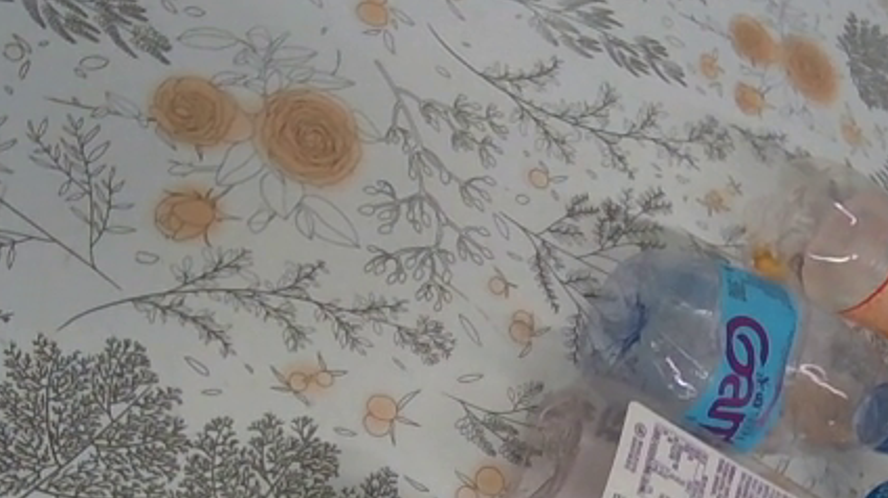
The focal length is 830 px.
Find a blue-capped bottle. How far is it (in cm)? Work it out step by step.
Location: (715, 340)
Edges: (731, 444), (796, 299)
Size in the image = √((796 − 731)² + (444 − 299)²) = 159 px
Physical size ≈ 6.2 cm
Distance from the camera = focal length × physical size ÷ size in the image = 830 × 6.2 ÷ 159 = 32.4 cm
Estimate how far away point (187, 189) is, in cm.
27.9
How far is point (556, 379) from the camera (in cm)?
32.5
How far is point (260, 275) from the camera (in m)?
0.28
